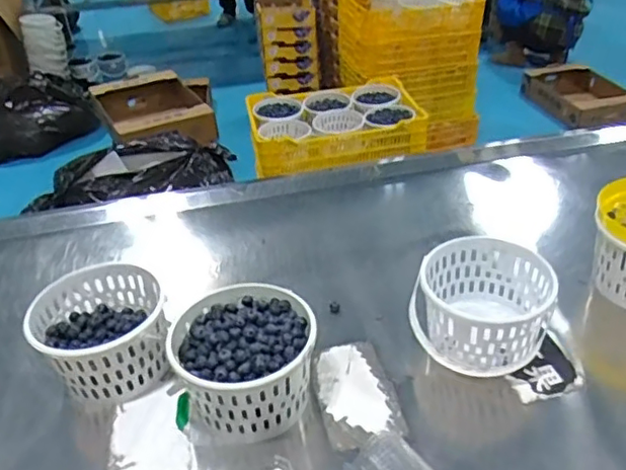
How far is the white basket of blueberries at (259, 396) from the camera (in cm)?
77.8
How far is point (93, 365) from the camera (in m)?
0.793
